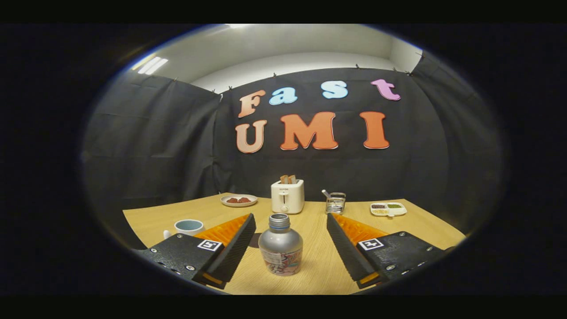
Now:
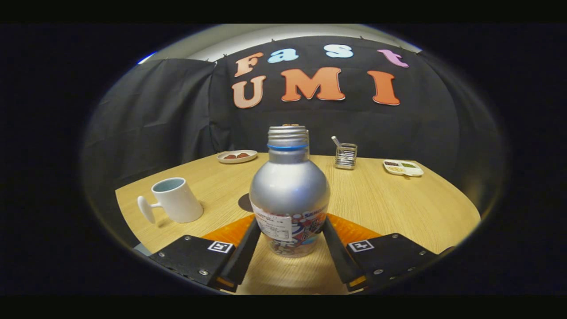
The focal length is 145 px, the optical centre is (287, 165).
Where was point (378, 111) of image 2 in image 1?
[368, 156]
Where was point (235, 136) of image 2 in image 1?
[236, 178]
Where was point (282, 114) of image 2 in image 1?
[281, 163]
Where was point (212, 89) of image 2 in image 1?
[217, 126]
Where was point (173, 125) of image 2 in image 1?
[179, 160]
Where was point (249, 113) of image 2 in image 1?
[251, 158]
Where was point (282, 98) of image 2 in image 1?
[281, 146]
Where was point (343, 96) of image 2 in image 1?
[336, 145]
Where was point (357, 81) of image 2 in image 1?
[349, 126]
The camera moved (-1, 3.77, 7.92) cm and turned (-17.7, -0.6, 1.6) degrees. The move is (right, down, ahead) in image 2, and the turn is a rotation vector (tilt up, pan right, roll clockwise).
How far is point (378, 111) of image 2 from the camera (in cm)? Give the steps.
Same point in image 1: (368, 156)
Lens distortion: too large to triangulate
Depth by eye ≈ 63.2 cm
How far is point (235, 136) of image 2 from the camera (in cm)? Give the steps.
Same point in image 1: (236, 178)
Lens distortion: too large to triangulate
Depth by eye ≈ 104.2 cm
